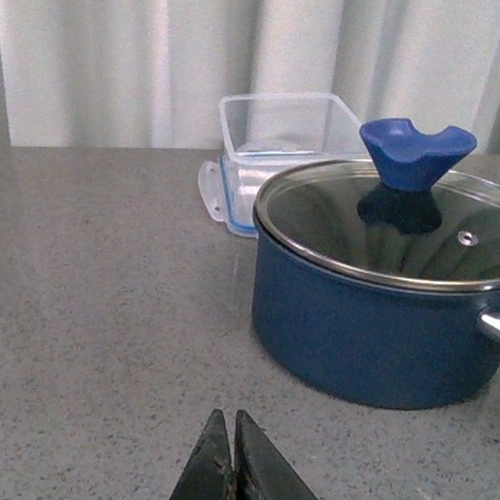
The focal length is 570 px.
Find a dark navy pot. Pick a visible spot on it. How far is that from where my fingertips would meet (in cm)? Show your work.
Where the fingertips would meet: pixel (212, 425), depth: about 10.0 cm
Dark navy pot: pixel (390, 295), depth: about 27.8 cm
Ahead = object depth - fingertip depth = 27.8 - 10.0 = 17.8 cm
Right of the fingertips: about 10.1 cm
Down from the fingertips: about -2.3 cm
Straight-line distance = sqrt(ahead^2 + right^2 + down^2) = sqrt(17.8^2 + 10.1^2 + (-2.3)^2) = 20.6 cm
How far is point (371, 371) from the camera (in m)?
0.310
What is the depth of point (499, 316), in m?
0.279
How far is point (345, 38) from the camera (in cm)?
65.6
